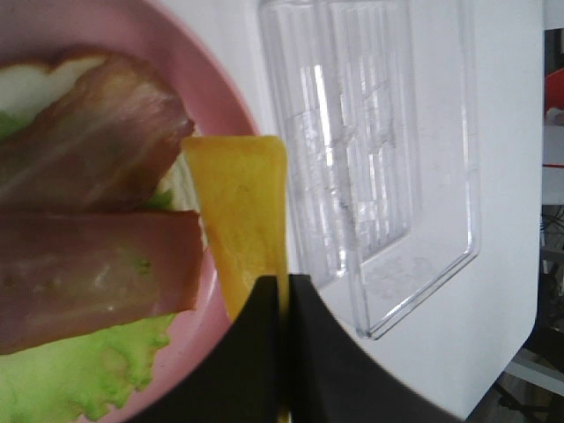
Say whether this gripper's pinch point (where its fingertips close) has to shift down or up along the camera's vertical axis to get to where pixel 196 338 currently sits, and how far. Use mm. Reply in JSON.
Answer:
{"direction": "down", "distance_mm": 36}

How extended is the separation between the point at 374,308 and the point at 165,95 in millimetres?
168

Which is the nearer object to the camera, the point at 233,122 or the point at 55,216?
the point at 55,216

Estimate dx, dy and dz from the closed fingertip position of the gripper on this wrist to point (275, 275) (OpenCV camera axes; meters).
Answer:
(-0.001, -0.007, 0.007)

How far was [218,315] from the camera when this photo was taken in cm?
20.5

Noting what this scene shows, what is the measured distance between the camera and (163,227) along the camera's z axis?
162mm

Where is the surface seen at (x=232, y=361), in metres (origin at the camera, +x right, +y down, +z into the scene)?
(-0.008, 0.030, 0.077)

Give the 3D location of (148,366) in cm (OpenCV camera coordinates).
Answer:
(-5.2, 6.8, 17.2)

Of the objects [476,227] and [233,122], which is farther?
[476,227]

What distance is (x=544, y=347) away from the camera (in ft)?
7.39

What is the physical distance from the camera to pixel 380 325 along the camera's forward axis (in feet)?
0.79

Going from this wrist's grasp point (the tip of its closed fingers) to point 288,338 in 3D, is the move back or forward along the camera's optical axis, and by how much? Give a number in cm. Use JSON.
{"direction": "back", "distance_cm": 1.9}

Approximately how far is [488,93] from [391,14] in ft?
0.54

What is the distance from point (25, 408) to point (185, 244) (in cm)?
7.3

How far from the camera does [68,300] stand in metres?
0.14

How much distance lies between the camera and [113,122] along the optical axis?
14.9cm

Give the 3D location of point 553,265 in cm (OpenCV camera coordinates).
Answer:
(174.8, 47.1, 280.6)

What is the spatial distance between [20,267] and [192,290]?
0.210 feet

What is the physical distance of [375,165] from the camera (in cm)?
30.0

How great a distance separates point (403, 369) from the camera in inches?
14.27

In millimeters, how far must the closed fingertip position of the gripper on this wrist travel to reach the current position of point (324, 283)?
160

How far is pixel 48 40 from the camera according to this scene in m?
0.15

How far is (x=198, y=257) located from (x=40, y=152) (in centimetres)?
6.9

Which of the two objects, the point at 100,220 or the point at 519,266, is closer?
the point at 100,220

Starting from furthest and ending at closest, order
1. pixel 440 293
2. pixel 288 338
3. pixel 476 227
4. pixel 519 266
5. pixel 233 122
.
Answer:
pixel 519 266 → pixel 440 293 → pixel 476 227 → pixel 233 122 → pixel 288 338

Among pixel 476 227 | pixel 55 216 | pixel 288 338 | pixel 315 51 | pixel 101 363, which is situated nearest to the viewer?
pixel 288 338

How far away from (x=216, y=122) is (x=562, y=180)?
1.74 metres
